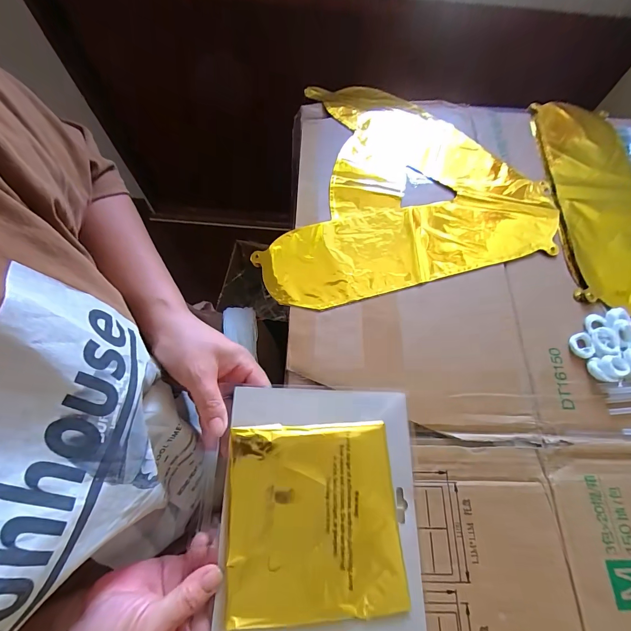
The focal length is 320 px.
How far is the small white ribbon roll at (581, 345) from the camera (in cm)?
33.8
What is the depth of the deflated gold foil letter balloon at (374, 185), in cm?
42.4
